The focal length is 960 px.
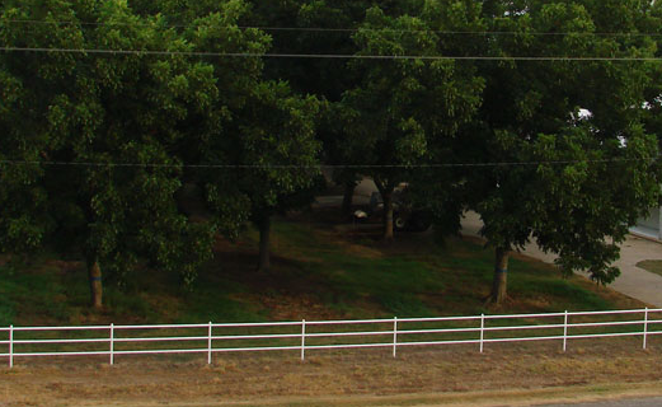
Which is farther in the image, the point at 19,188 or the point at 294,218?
the point at 294,218

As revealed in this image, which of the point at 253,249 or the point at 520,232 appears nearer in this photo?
the point at 520,232

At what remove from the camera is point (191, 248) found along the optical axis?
2325cm

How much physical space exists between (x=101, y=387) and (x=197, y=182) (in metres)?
7.17

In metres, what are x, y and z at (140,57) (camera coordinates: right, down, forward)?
(-4.30, -3.30, 21.97)

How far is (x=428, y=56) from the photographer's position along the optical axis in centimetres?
2373

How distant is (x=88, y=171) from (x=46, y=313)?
4.81m

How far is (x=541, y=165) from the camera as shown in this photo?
2310cm

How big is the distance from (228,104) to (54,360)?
7412mm

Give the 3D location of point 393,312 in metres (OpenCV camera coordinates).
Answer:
(1.74, 3.00, 26.68)

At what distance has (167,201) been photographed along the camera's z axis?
22.6 metres

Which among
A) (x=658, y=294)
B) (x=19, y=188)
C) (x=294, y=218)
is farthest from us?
(x=294, y=218)

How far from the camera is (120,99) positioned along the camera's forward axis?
22.8 meters

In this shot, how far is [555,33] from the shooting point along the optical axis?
78.7ft

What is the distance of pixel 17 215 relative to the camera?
74.2ft

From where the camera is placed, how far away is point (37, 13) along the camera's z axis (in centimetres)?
2145

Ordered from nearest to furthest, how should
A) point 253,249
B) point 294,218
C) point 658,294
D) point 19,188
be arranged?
point 19,188 → point 658,294 → point 253,249 → point 294,218

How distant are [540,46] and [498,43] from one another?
43.4 inches

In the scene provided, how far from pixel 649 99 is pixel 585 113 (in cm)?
350

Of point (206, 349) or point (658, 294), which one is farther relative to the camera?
point (658, 294)

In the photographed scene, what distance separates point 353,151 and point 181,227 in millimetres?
5684

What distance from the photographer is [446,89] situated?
23.7 m

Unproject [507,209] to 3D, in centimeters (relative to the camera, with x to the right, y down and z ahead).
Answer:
(460, 15, 2478)
